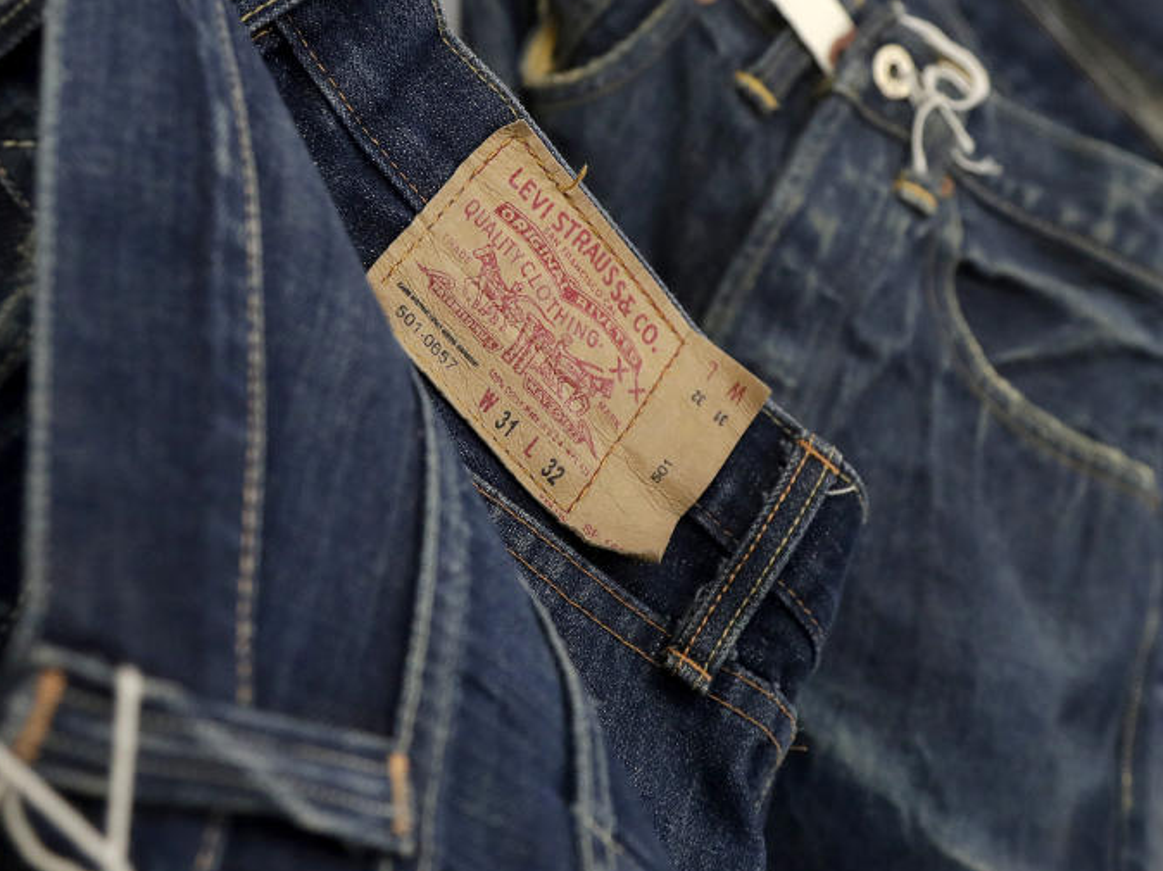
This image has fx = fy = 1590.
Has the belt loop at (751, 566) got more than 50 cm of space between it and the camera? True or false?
False.
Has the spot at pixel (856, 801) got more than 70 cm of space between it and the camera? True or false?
False.
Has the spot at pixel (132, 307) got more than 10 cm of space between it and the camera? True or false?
True.
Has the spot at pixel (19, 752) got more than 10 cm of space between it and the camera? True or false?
True.
